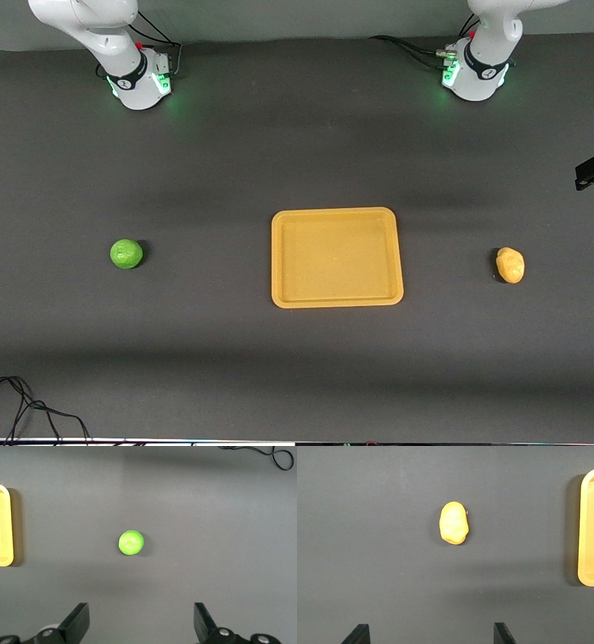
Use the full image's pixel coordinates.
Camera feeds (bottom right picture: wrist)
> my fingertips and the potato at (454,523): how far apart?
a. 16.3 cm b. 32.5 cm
b
